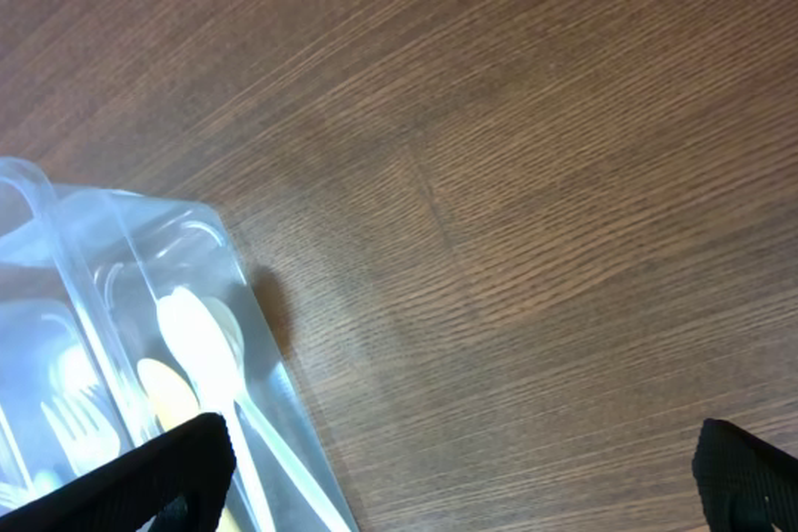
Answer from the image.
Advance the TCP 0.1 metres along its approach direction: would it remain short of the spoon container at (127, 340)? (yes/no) Yes.
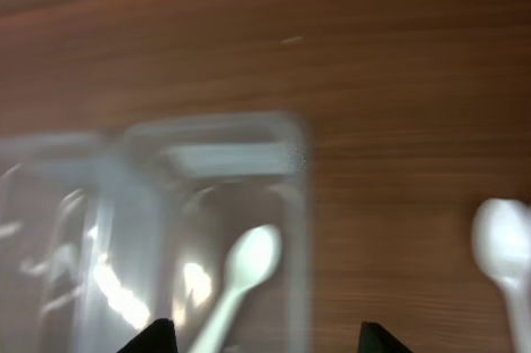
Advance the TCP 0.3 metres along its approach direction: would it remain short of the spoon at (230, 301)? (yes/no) No.
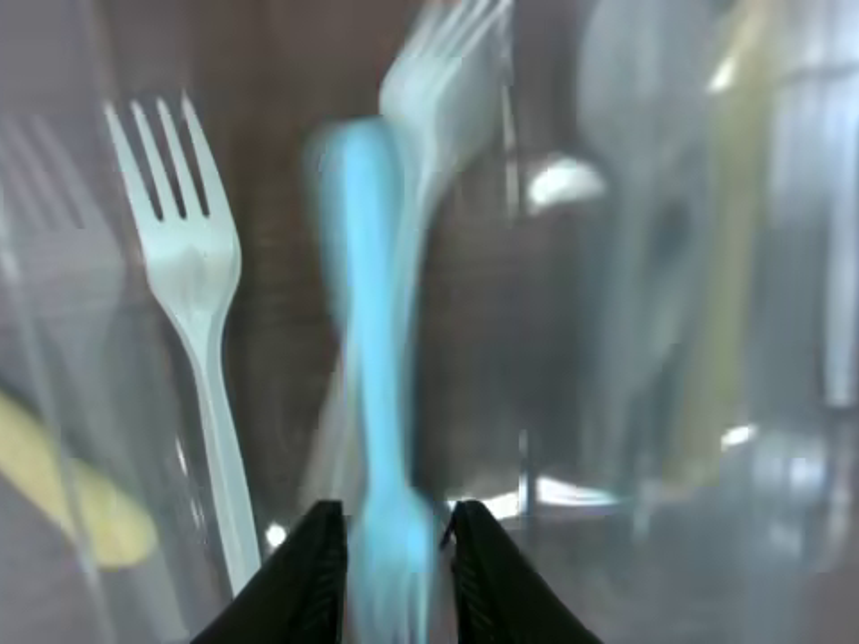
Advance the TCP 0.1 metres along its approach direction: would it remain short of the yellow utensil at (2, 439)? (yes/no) No.
